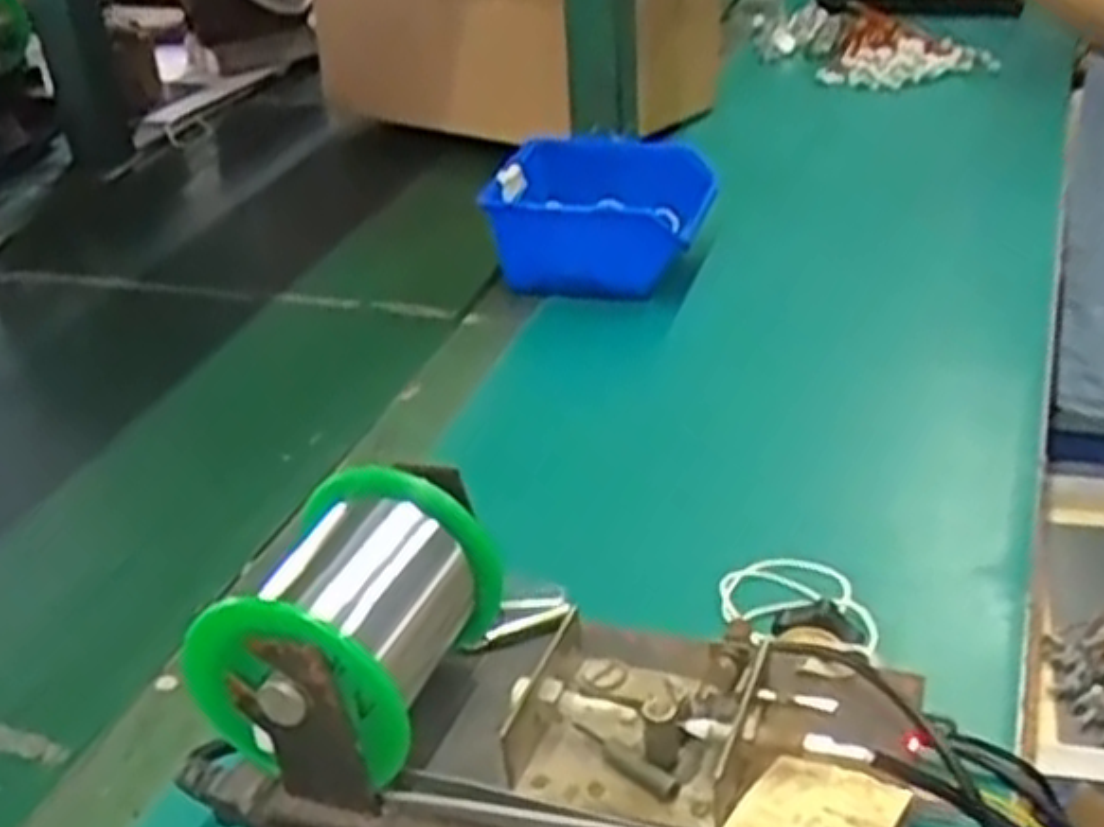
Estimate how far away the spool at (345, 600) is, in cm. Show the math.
Edge pixels: (468, 503), (238, 751)
Physical span ≈ 10.1 cm
Span in pixels = √((468 − 238)² + (751 − 503)²) = 338 px
Focal length ≈ 1280 px
Distance = focal length × physical span ÷ span in pixels = 1280 × 10.1 ÷ 338 = 38.2 cm
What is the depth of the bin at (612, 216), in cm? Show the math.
Edge pixels: (477, 195), (715, 195)
Physical span ≈ 15.6 cm
Span in pixels = 715 − 477 = 238 px
Distance = focal length × physical span ÷ span in pixels = 1280 × 15.6 ÷ 238 = 83.9 cm
